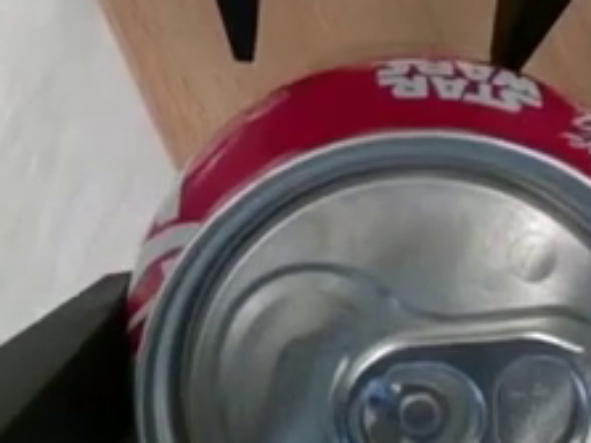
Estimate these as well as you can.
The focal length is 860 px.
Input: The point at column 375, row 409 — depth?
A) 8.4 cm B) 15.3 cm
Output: A)
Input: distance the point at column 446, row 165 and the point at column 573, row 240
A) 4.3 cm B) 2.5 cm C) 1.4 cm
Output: C)
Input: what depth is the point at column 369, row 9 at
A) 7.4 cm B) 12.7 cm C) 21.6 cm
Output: C)
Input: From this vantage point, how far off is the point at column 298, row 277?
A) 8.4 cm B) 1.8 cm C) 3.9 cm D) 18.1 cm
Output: A)
